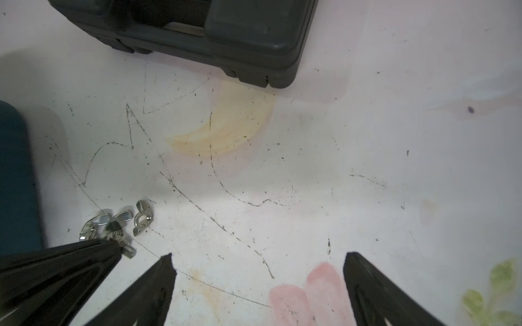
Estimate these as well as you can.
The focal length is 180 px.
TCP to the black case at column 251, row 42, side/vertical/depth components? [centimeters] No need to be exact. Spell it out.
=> One centimetre to the left, ten centimetres up and eight centimetres forward.
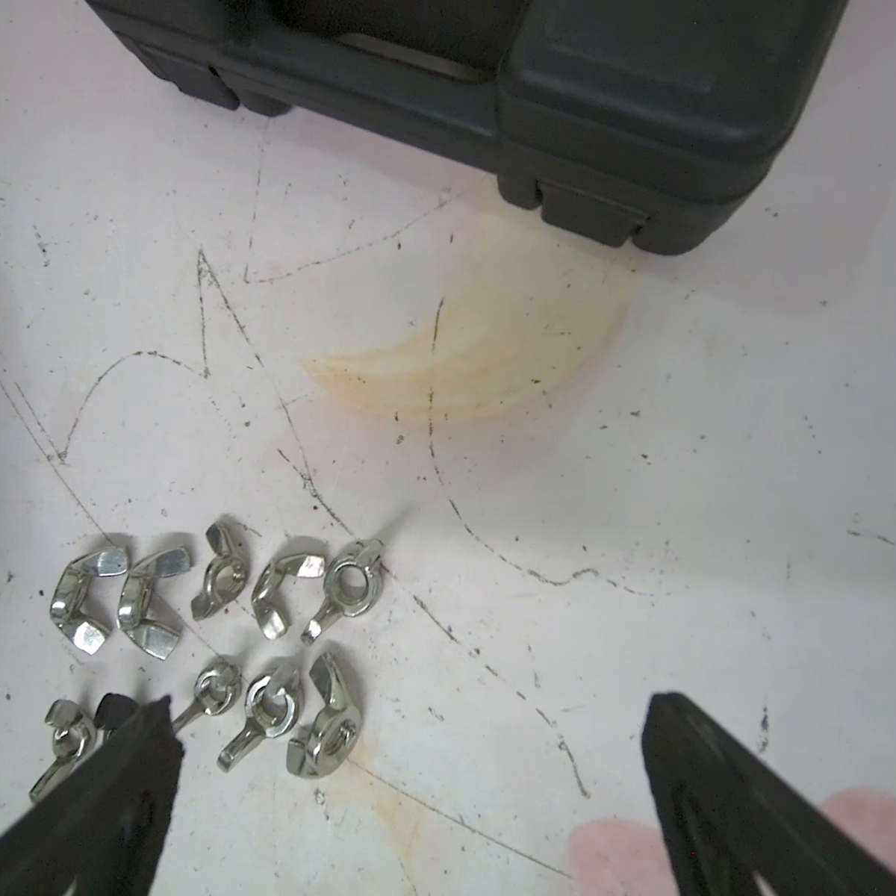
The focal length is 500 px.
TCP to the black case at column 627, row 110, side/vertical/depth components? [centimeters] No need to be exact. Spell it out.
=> Five centimetres to the right, ten centimetres up and eight centimetres forward.
